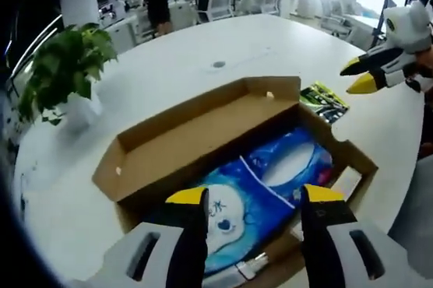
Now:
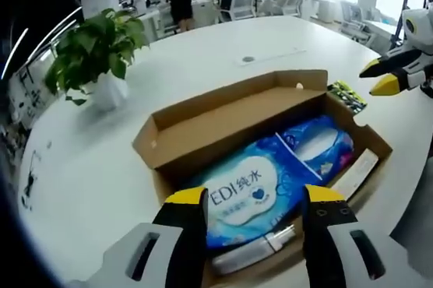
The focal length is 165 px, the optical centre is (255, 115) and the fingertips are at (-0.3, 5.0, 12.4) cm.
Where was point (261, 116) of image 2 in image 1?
[228, 134]
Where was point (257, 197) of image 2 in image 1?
[223, 228]
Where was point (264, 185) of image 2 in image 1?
[229, 216]
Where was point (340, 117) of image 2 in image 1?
[317, 130]
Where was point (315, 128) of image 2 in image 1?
[288, 145]
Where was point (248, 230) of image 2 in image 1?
[220, 258]
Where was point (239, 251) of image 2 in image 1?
[212, 278]
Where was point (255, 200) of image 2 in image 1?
[221, 231]
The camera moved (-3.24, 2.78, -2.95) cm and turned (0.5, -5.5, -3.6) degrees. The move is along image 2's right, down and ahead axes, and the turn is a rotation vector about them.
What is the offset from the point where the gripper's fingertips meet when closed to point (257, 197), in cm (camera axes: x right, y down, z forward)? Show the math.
Same point in image 1: (223, 228)
Lens distortion: too large to triangulate
Depth ~ 19.1 cm
Right of the camera ~ 0.2 cm
Down from the camera ~ 10.5 cm
Offset = (right, down, depth) - fingertips = (0.2, 10.5, 19.1) - (-0.3, 5.0, 12.4) = (0.5, 5.5, 6.7) cm
If I closed now, would that point be between the fingertips? no
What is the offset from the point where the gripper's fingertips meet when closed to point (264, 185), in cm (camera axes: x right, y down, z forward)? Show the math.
Same point in image 1: (229, 216)
Lens distortion: too large to triangulate
Depth ~ 19.8 cm
Right of the camera ~ 1.2 cm
Down from the camera ~ 9.0 cm
Offset = (right, down, depth) - fingertips = (1.2, 9.0, 19.8) - (-0.3, 5.0, 12.4) = (1.5, 4.0, 7.4) cm
If I closed now, would that point be between the fingertips? no
